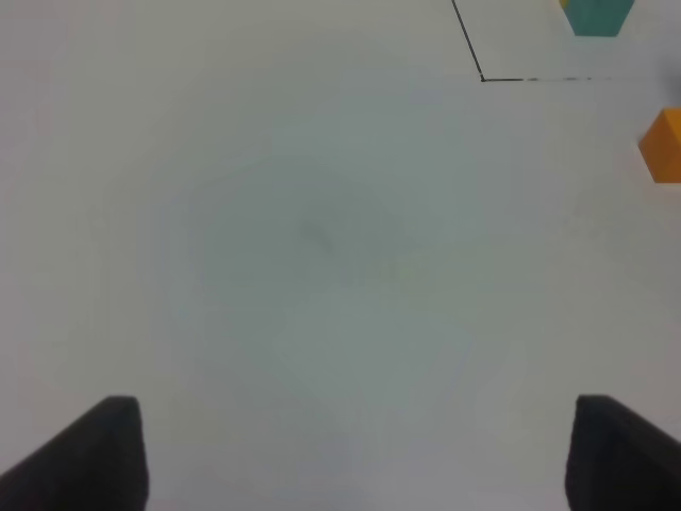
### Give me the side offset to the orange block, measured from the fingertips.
right: 0.233 m

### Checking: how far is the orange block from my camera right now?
about 0.484 m

